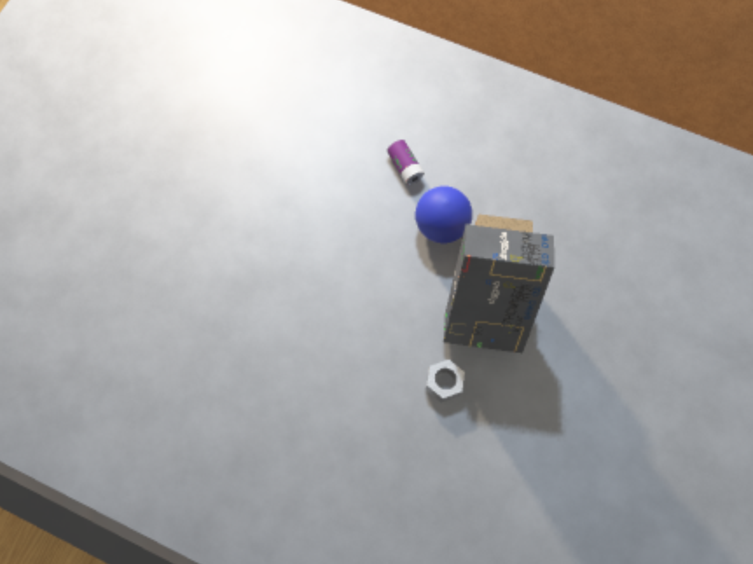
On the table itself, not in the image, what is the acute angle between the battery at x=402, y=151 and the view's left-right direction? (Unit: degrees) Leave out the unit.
63
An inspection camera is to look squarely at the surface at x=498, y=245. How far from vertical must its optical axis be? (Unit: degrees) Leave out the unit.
19
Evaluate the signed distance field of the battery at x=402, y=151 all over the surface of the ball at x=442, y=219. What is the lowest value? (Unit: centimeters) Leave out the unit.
3.3
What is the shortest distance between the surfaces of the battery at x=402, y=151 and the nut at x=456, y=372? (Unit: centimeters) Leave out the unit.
22.7
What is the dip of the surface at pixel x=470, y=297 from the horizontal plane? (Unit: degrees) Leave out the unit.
71
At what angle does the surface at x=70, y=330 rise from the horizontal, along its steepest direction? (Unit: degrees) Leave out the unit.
0
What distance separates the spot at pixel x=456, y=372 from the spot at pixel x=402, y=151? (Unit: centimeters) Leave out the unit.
28.0
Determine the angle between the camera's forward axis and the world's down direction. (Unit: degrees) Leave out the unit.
21
